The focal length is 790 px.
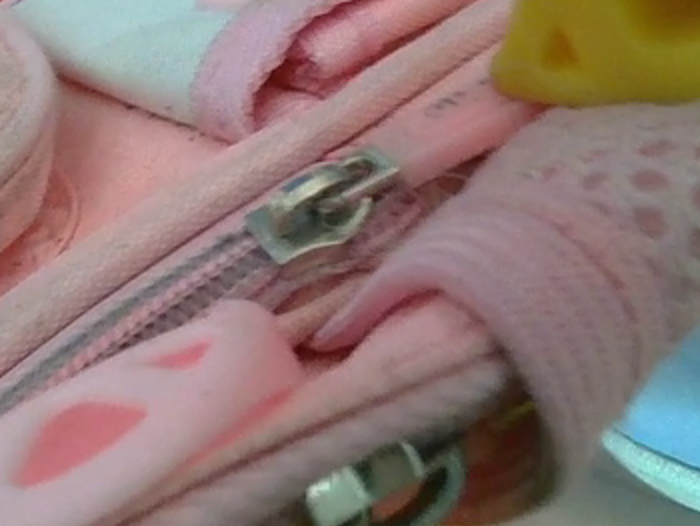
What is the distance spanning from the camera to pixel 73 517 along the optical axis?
0.050 metres

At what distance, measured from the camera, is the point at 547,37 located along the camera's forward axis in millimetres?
62

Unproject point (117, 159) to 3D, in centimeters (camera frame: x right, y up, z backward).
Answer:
(-3.7, 1.7, -12.5)

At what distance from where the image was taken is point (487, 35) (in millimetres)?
88

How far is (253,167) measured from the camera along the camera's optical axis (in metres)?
0.081

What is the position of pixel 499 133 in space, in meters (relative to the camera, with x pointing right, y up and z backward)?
(0.015, 0.013, -0.077)

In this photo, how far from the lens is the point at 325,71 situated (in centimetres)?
10.3

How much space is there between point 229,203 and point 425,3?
4.7cm

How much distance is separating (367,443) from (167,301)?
0.089ft

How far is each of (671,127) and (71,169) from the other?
0.098m

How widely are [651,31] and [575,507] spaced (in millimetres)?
184

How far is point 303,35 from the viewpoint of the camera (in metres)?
0.104

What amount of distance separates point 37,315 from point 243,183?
23 mm

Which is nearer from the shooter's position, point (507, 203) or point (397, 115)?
point (507, 203)

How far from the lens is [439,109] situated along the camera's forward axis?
0.081m

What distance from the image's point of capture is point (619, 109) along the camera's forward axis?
61mm

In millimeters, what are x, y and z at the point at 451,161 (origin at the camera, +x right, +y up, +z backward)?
(10, 10, -78)

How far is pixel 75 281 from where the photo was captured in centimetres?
7.4

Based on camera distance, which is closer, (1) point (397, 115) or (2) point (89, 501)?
(2) point (89, 501)

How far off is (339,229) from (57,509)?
3.6 cm
